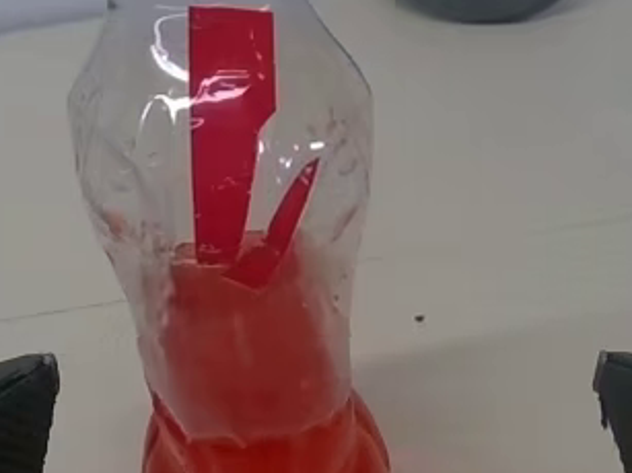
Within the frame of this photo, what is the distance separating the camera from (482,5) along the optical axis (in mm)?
529

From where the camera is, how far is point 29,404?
9.0 cm

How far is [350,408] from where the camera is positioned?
0.170 m

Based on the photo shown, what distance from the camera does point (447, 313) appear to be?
0.920 ft

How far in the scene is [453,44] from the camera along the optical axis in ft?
1.677

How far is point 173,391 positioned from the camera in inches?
6.05

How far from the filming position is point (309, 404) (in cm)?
15.7

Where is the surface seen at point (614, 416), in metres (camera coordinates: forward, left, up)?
(0.101, -0.037, -0.023)

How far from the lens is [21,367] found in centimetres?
9.4

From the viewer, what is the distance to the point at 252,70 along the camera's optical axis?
0.125m
